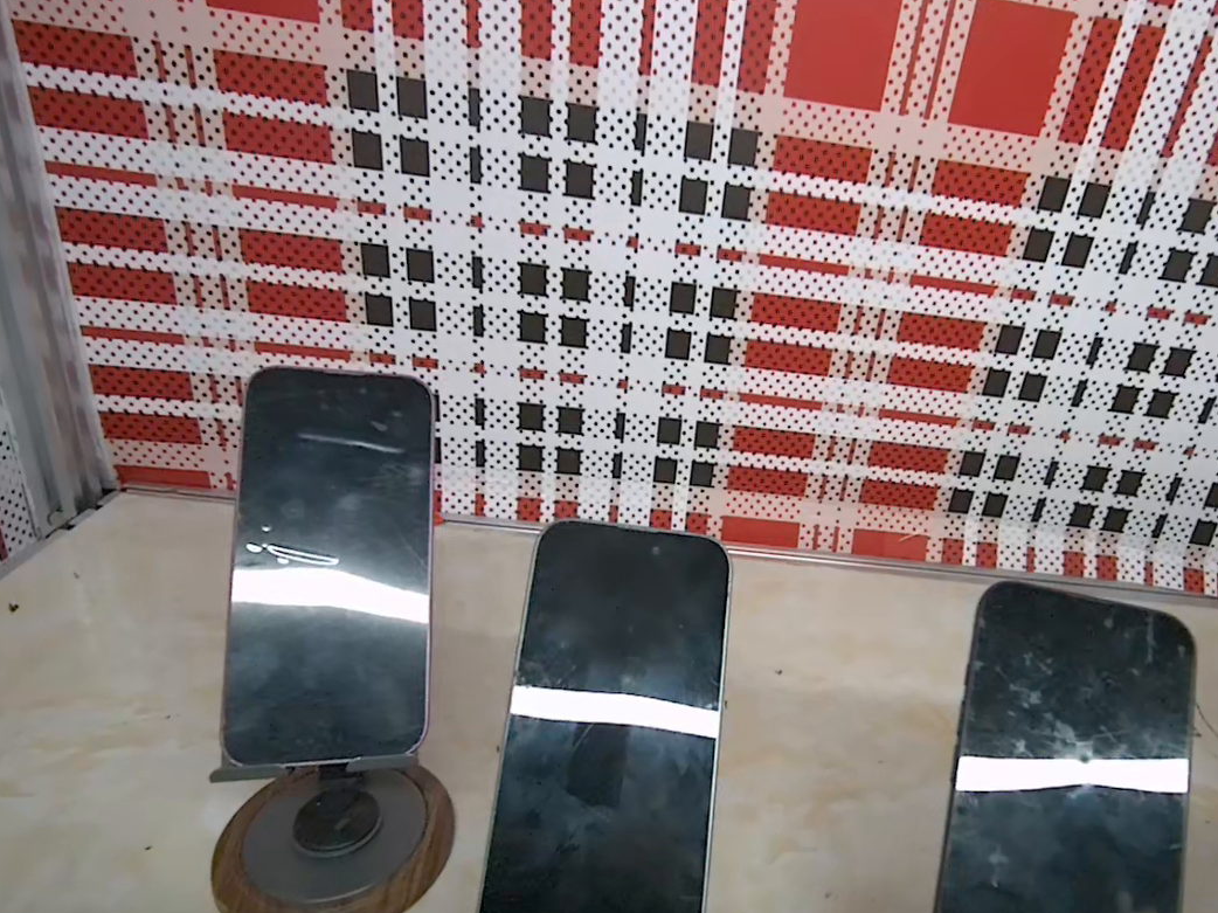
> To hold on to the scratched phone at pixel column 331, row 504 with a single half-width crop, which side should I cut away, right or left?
right
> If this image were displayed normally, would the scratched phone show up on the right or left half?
left
